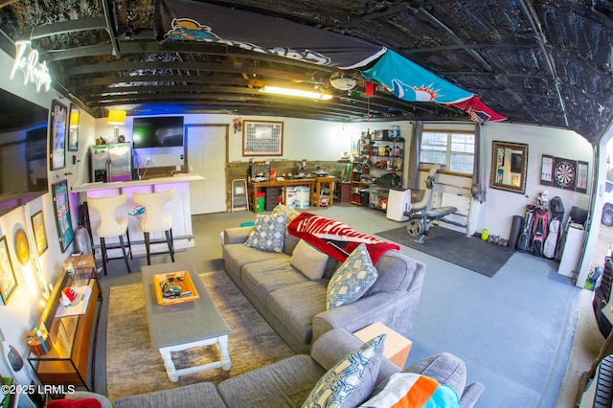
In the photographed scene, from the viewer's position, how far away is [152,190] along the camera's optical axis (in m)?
5.12

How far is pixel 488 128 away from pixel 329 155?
14.2ft

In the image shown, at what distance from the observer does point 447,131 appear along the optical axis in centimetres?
729

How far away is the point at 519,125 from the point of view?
20.0 ft

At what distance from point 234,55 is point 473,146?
569cm

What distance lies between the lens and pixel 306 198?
8.72 metres

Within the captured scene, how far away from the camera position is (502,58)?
260 centimetres

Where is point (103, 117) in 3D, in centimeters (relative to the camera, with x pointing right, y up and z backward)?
(-386, 165, -620)

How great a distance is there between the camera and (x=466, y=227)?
6875 mm

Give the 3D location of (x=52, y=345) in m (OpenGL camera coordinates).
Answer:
(-1.87, -1.04, -2.40)

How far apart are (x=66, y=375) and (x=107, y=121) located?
4971 millimetres

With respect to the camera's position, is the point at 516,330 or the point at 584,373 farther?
the point at 516,330

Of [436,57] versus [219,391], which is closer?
[219,391]

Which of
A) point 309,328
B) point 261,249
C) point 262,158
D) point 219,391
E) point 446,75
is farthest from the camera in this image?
point 262,158

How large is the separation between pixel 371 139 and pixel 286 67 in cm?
481

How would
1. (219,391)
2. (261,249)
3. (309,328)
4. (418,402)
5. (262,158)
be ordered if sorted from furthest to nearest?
(262,158)
(261,249)
(309,328)
(219,391)
(418,402)

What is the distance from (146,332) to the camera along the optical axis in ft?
10.6

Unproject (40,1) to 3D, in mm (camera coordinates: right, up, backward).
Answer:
(-1719, 1310, -2105)

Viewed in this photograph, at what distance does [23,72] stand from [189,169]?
517 cm

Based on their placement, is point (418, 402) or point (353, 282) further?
point (353, 282)

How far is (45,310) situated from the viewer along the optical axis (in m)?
2.68

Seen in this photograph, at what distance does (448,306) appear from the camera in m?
3.95

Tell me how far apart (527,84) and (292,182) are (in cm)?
578
